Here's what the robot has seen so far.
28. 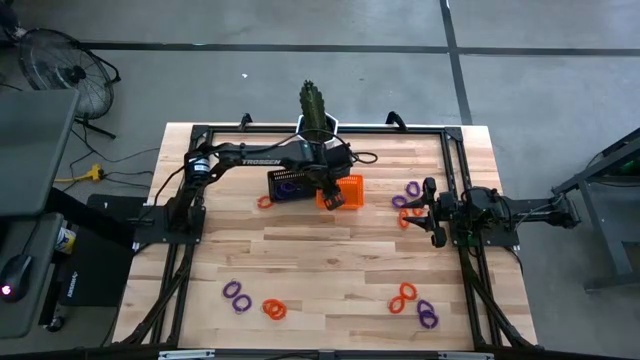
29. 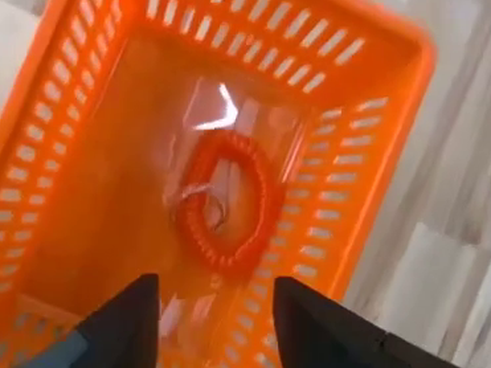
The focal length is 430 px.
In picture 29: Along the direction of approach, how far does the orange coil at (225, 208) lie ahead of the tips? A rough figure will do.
approximately 3 inches
